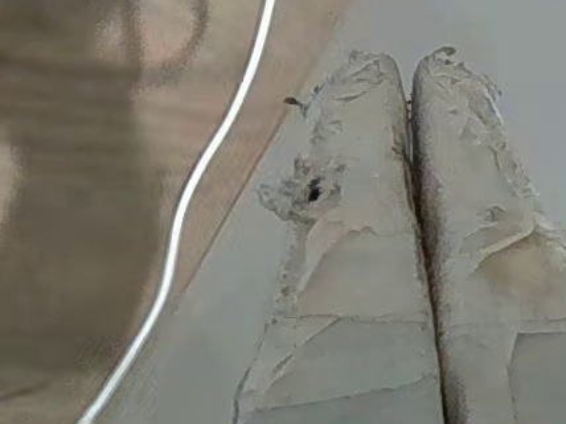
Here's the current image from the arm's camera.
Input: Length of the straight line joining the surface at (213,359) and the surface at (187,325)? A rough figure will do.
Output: Just about 55 mm.
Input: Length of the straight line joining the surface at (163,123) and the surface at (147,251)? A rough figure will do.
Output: Just about 122 mm.
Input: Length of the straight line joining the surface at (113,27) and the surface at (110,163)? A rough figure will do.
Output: Just about 113 mm.
